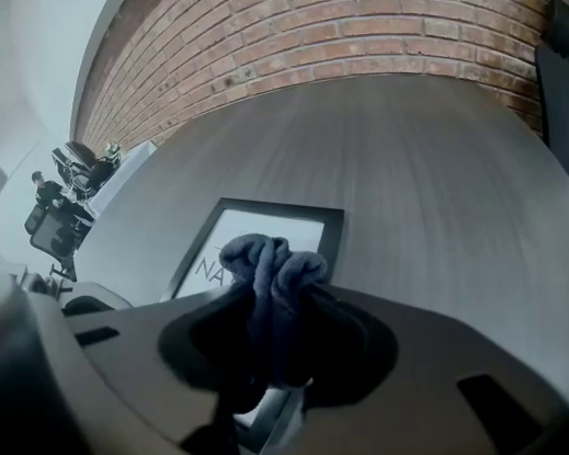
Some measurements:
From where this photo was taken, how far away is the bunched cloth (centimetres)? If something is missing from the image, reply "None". 9.7 cm.
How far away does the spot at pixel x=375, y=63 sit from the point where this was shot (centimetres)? The camera is 30.8 cm from the spot at pixel x=375, y=63.
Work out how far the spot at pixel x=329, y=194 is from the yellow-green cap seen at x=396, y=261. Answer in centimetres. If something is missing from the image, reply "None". None
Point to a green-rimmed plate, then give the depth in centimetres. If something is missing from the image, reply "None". None
